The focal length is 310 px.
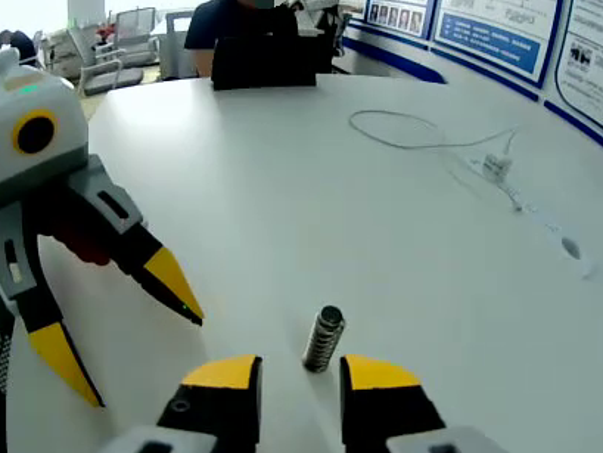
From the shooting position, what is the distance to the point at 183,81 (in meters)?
0.61

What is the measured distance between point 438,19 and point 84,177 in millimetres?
2988

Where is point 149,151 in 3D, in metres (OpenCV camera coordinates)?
(-0.198, -0.096, 0.362)

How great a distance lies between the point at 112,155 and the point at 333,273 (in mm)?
319

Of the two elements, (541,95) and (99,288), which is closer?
(99,288)

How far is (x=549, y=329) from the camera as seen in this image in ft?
0.67

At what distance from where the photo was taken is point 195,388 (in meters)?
0.09

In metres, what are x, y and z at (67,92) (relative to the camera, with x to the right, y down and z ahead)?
(-0.126, -0.070, 0.120)

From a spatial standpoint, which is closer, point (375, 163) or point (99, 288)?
point (99, 288)

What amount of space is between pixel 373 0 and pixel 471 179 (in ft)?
11.66

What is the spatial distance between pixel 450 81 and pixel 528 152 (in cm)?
218.5

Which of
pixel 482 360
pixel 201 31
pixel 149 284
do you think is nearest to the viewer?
pixel 149 284

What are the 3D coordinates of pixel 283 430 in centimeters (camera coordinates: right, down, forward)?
(-1.0, 11.5, 14.7)

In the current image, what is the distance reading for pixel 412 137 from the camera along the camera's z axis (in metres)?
0.47

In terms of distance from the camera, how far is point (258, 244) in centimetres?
25.8

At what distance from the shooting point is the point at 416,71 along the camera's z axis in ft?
8.56

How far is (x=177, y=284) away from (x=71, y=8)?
190.04 inches

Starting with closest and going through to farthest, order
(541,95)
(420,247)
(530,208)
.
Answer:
(420,247) < (530,208) < (541,95)

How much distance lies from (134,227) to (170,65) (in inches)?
49.97

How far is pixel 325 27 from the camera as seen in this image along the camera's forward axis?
2.06 metres

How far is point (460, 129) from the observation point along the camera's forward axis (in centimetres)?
55.5

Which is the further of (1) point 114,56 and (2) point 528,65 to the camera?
(1) point 114,56

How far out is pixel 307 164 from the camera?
367 millimetres
